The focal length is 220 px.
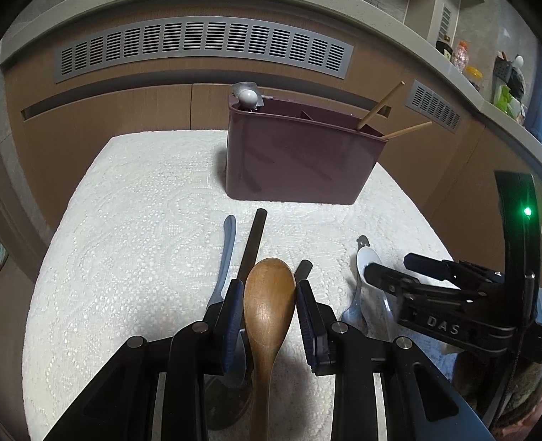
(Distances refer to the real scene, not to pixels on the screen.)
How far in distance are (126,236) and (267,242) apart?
140mm

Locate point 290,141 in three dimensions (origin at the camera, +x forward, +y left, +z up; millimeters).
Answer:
(200, -18, 76)

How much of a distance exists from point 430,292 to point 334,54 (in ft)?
1.33

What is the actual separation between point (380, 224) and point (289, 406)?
0.24 m

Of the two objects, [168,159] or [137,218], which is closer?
[137,218]

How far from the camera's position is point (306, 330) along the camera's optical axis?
7.9cm

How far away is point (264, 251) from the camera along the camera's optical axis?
0.20 m

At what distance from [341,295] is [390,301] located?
0.06 metres

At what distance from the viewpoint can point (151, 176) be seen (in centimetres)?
24.6

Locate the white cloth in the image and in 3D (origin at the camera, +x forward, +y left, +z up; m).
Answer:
[133,215], at (0.197, 0.145, 0.007)

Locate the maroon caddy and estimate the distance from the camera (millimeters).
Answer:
(296, 158), 215 millimeters

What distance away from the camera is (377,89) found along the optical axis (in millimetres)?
368

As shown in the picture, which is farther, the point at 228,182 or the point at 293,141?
the point at 228,182

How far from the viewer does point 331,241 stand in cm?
22.7

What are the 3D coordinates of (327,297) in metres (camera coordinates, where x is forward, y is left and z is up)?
(0.177, -0.049, -0.066)

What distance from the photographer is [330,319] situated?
0.08 m

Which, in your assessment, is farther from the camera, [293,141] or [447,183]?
[447,183]

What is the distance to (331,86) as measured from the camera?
358 millimetres

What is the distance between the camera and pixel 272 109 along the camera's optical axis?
24.0 cm

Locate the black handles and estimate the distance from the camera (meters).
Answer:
(255, 232), 0.211 meters

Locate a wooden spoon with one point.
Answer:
(268,307)
